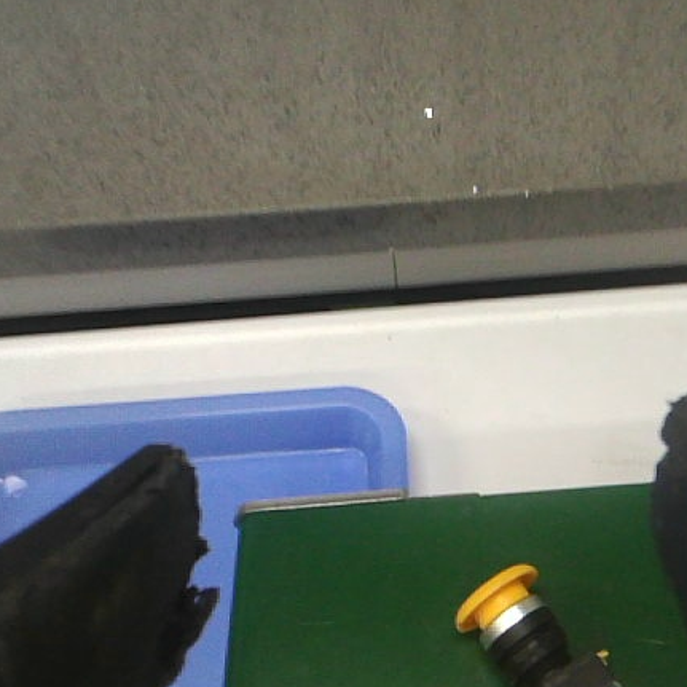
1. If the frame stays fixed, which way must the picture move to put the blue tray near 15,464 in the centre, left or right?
Right.
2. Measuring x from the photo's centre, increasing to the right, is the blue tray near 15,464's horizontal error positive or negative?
Negative.
